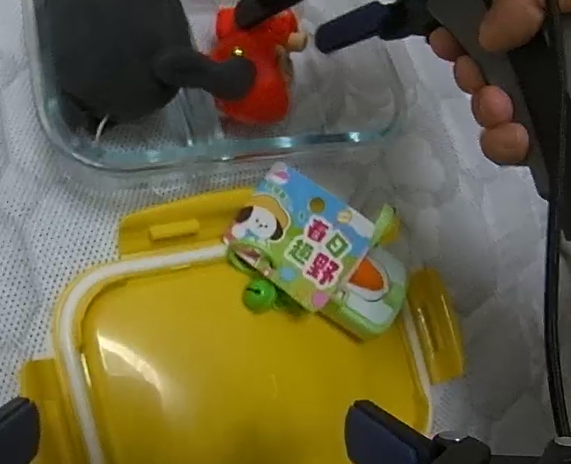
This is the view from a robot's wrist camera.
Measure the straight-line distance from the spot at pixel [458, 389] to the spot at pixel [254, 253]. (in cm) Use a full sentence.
The spot at pixel [458, 389] and the spot at pixel [254, 253] sit about 15.9 cm from each other.
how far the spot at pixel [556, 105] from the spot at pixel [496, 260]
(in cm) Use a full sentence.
The spot at pixel [556, 105] and the spot at pixel [496, 260] are 22.2 cm apart.
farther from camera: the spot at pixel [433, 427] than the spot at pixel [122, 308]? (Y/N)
Y
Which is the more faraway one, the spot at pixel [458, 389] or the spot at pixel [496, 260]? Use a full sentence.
Of the spot at pixel [458, 389] and the spot at pixel [496, 260], the more remote from the camera is the spot at pixel [496, 260].
